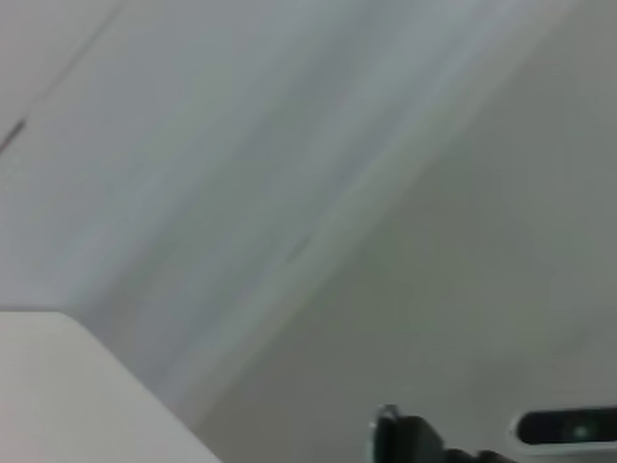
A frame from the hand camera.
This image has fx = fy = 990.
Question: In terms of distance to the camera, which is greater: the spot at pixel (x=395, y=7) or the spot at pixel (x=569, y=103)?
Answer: the spot at pixel (x=569, y=103)

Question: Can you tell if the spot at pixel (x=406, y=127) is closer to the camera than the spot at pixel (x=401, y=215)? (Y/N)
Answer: Y

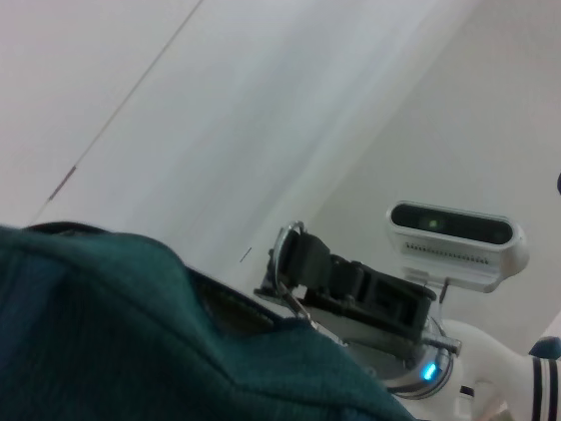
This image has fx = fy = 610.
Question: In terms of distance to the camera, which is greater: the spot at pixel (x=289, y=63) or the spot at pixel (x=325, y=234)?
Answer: the spot at pixel (x=325, y=234)

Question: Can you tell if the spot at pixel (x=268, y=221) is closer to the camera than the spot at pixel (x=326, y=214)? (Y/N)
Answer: Y

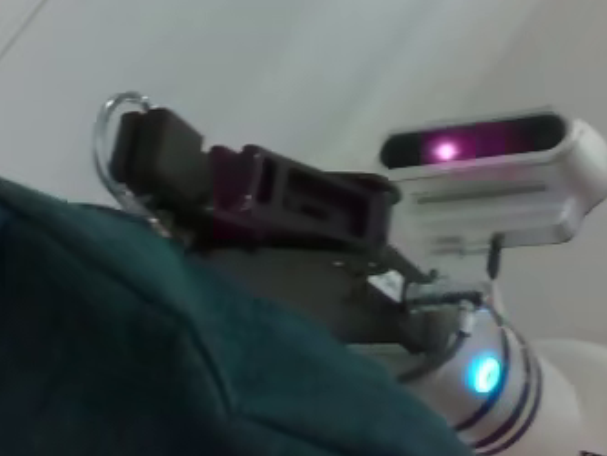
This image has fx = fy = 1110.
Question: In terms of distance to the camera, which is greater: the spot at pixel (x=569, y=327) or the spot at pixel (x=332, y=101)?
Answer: the spot at pixel (x=569, y=327)

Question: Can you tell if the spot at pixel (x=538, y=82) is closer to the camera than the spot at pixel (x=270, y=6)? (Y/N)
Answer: N

